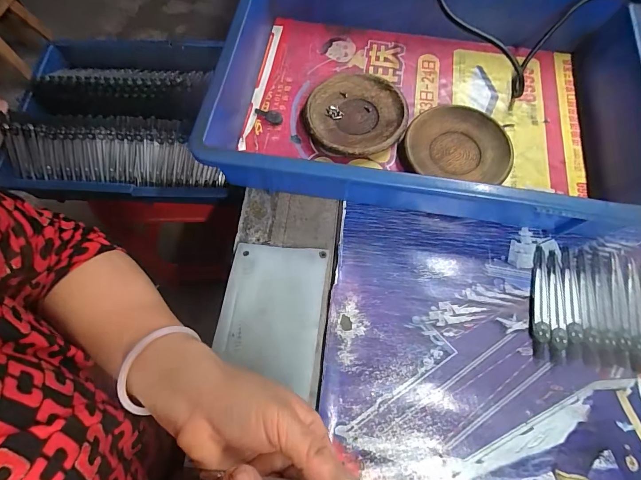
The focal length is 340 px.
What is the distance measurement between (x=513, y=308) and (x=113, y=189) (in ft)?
1.73

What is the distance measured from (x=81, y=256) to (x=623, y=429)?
492 mm

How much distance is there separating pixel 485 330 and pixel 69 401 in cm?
33.6

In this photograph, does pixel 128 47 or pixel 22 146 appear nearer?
pixel 22 146

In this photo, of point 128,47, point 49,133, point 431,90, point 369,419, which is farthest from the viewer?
point 128,47

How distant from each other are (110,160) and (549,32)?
0.60 metres

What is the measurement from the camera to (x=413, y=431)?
29.8cm

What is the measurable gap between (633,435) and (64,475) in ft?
1.41

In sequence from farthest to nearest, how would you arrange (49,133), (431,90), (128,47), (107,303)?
(128,47) > (49,133) > (431,90) > (107,303)

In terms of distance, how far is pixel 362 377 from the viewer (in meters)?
0.31

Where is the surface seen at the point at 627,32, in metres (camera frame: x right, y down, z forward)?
(0.326, -0.221, 0.364)

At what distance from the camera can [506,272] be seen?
0.35m

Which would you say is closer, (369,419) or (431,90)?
(369,419)

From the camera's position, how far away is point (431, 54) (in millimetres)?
438

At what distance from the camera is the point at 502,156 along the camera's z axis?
373 millimetres

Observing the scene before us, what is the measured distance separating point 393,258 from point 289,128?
19.3 cm

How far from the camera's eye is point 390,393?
0.31m

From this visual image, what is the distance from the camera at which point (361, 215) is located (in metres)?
0.37

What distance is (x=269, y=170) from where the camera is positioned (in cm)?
30.5

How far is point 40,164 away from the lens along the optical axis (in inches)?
19.99

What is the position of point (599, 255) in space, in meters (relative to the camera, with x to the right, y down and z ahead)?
(0.288, 0.016, 0.353)

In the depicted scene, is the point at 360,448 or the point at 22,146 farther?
the point at 22,146

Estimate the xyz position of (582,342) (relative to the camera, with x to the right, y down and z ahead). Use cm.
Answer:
(24.4, 9.5, 31.8)
